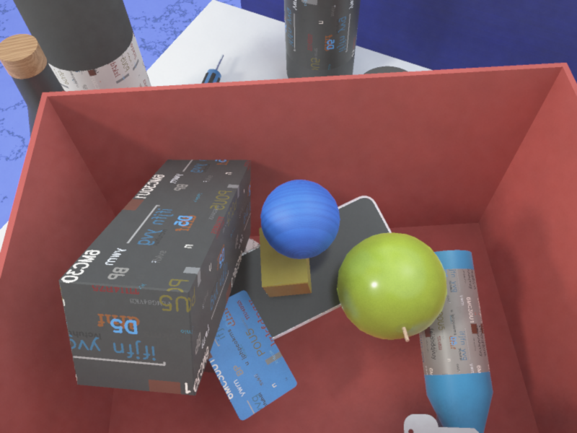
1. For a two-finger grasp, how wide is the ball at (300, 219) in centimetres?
5.4 cm
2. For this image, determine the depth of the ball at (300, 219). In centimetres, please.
35.2 cm
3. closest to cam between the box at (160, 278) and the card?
the box
